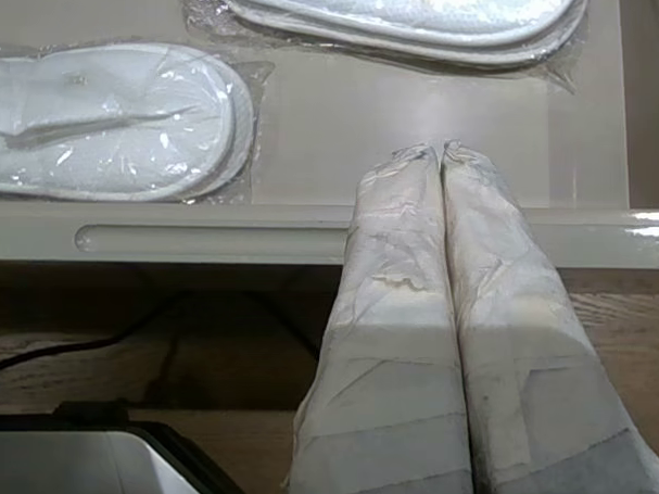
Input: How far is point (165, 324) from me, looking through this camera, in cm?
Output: 88 centimeters
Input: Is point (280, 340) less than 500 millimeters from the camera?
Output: no
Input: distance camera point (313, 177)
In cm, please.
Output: 49 centimeters
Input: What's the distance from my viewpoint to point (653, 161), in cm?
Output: 44 centimeters
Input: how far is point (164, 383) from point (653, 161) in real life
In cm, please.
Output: 64 centimeters
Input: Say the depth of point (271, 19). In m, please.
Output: 0.50 meters
